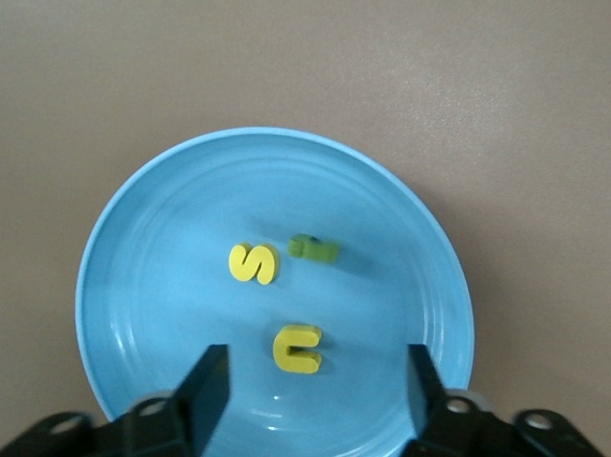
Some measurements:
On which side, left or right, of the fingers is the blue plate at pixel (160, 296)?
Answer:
Hmm, left.
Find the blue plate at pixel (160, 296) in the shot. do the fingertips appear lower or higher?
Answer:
The fingertips are lower in the shot.
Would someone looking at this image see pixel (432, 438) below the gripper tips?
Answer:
Yes.
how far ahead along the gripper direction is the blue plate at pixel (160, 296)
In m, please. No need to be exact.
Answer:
The blue plate at pixel (160, 296) is 0.06 m ahead.
